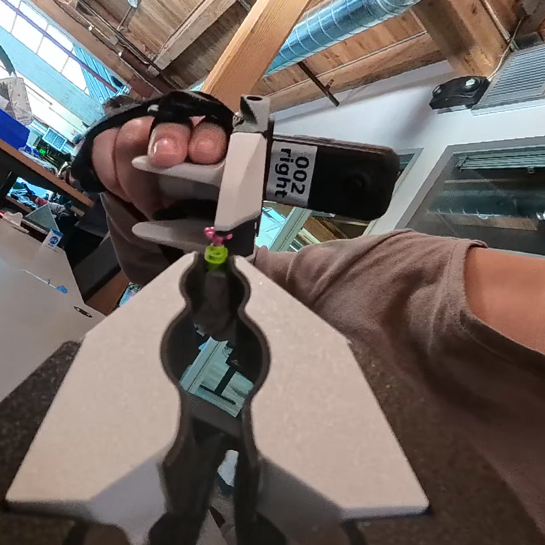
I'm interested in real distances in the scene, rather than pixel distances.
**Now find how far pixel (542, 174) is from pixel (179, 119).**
about 274.5 cm

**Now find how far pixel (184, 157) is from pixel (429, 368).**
about 22.5 cm

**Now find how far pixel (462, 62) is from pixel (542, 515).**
about 312.1 cm

